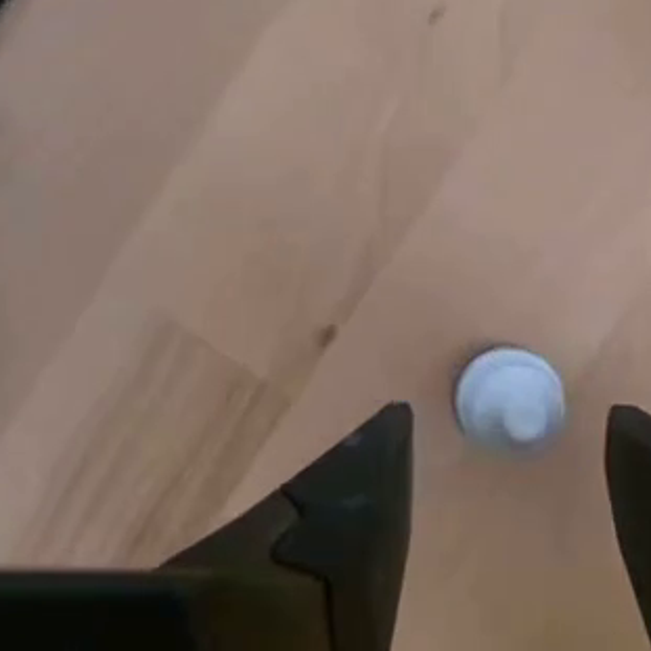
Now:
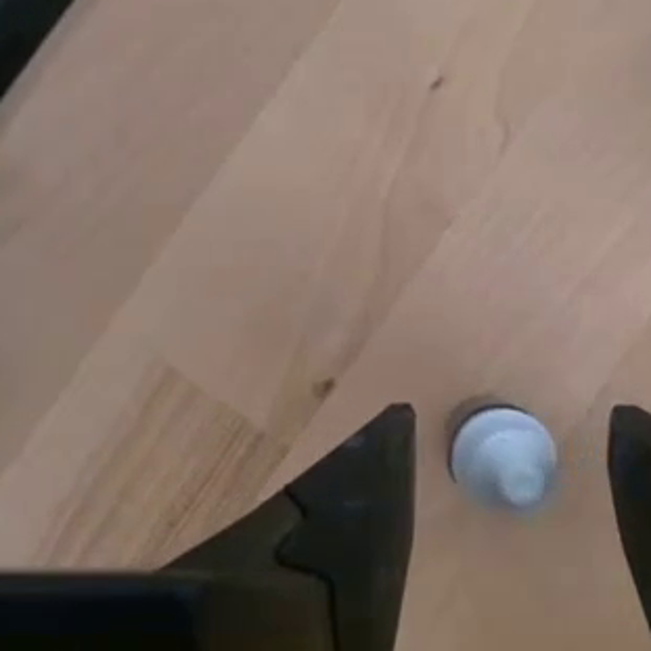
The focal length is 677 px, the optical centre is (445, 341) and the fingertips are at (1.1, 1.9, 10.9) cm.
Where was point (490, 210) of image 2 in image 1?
[493, 149]
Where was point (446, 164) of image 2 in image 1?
[446, 100]
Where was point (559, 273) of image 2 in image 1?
[565, 212]
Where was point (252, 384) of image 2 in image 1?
[252, 335]
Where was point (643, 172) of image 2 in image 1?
out of view
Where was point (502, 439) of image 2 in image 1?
[507, 378]
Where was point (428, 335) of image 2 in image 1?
[430, 280]
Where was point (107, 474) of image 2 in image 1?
[107, 430]
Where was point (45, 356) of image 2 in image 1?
[39, 312]
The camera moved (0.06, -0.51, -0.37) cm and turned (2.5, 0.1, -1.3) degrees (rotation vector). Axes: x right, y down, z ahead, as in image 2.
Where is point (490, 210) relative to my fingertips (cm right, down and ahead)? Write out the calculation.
In image 1: (493, 149)
Lens distortion: small
Corrected for the turn = (493, 149) rotated by (-2.5, -0.1, 1.3) degrees = (495, 182)
Disparity in y = 182 − 210 = -28 px
Pixels from centre = 182 − 341 = -159 px
Depth = (focal length × move down − pixels from centre × move ahead) ÷ disparity = (677 × (-0.51) − (-159) × (-0.37)) ÷ (-28) = (-345.27 − 58.83) ÷ (-28) = -404.1 ÷ (-28) = 14.4 cm
Right of the camera = (x − centre x) × depth ÷ focal length = (490 − 445) × 14.4 ÷ 677 = 1.0 cm
Down from the camera = (y − centre y) × depth ÷ focal length = (210 − 341) × 14.4 ÷ 677 = -2.8 cm
From the fingertips = (right, down, depth) − fingertips = (1.0, -2.8, 14.4) − (1.1, 1.9, 10.9) = (-0.1, -4.7, 3.5) cm
Between the fingers? no
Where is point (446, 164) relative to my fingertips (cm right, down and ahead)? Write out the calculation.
In image 1: (446, 100)
Lens distortion: small
Corrected for the turn = (446, 100) rotated by (-2.5, -0.1, 1.3) degrees = (450, 133)
Disparity in y = 133 − 164 = -31 px
Pixels from centre = 133 − 341 = -208 px
Depth = (focal length × move down − pixels from centre × move ahead) ÷ disparity = (677 × (-0.51) − (-208) × (-0.37)) ÷ (-31) = (-345.27 − 76.96) ÷ (-31) = -422.23 ÷ (-31) = 13.6 cm
Right of the camera = (x − centre x) × depth ÷ focal length = (446 − 445) × 13.6 ÷ 677 = 0.0 cm
Down from the camera = (y − centre y) × depth ÷ focal length = (164 − 341) × 13.6 ÷ 677 = -3.6 cm
From the fingertips = (right, down, depth) − fingertips = (0.0, -3.6, 13.6) − (1.1, 1.9, 10.9) = (-1.1, -5.5, 2.7) cm
Between the fingers? no
